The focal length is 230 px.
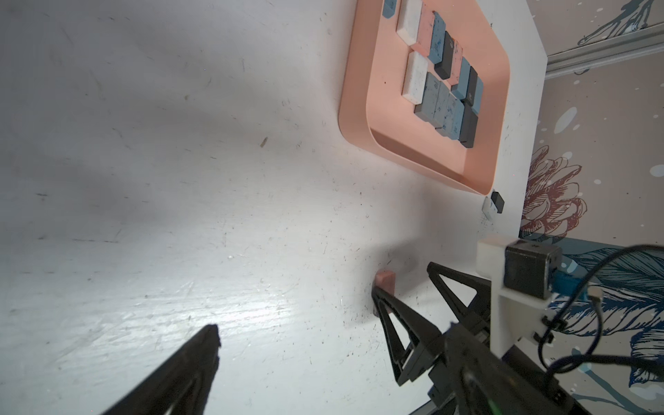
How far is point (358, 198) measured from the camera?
232 mm

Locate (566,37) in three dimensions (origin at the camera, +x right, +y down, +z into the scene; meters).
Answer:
(0.570, -0.373, 0.561)

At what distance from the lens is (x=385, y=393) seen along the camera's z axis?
29.1cm

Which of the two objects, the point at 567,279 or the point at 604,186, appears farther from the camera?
the point at 604,186

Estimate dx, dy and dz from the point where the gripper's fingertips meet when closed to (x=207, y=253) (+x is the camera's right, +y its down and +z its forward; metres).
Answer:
(-0.081, -0.019, 0.058)

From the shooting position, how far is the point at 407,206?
0.935 ft

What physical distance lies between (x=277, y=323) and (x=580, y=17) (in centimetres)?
82.3

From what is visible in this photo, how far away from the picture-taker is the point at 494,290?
0.180 meters

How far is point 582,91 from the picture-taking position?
1.908 ft

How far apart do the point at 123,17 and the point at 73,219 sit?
0.099 metres

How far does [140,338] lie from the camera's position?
13.6 cm

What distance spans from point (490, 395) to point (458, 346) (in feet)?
0.057

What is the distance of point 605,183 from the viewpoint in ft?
1.712

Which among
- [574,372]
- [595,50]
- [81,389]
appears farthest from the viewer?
[595,50]

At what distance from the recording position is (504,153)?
470mm

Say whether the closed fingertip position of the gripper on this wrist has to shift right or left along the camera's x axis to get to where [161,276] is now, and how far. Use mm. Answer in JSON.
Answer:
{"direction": "left", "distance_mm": 101}

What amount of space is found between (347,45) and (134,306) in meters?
0.236

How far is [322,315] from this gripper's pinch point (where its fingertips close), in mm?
132

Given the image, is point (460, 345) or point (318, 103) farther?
point (318, 103)

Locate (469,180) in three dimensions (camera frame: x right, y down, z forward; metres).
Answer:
(0.213, -0.032, 0.358)

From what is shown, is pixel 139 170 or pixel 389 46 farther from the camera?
pixel 389 46

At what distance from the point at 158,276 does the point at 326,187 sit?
0.132 meters

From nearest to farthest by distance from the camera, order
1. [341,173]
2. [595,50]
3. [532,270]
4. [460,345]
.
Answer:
1. [460,345]
2. [532,270]
3. [341,173]
4. [595,50]

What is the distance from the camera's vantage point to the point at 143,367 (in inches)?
5.42

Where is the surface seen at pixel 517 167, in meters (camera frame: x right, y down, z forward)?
(0.421, -0.075, 0.526)

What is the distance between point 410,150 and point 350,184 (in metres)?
0.099

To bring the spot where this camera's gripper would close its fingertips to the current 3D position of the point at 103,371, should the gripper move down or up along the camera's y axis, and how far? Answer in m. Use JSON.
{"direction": "down", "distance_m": 0.036}
